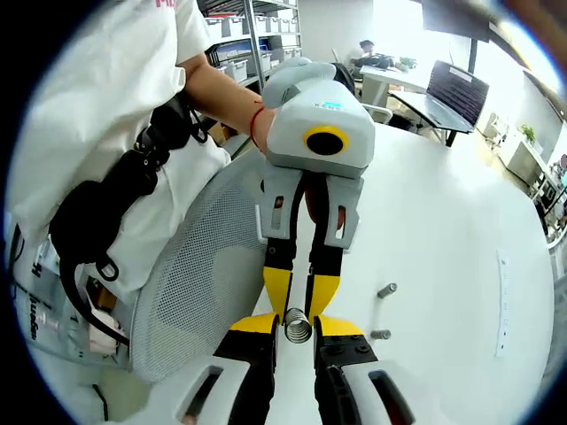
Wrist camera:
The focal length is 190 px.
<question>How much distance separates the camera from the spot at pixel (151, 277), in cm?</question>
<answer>19.3 centimeters.</answer>
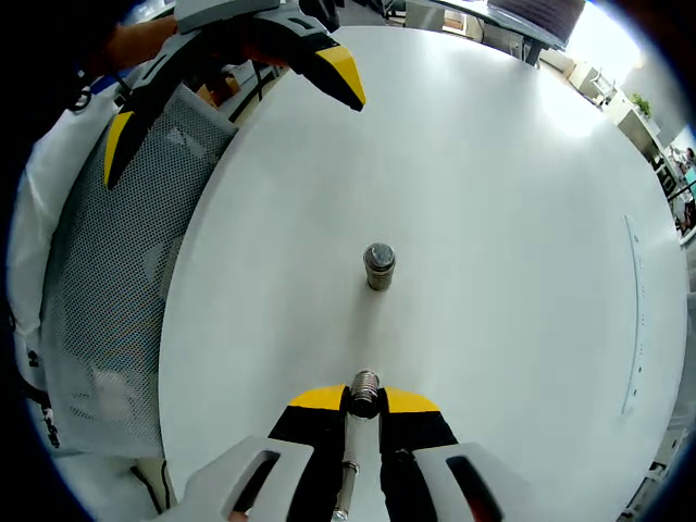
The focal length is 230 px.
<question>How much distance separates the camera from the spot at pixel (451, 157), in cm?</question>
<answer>18.2 centimeters.</answer>
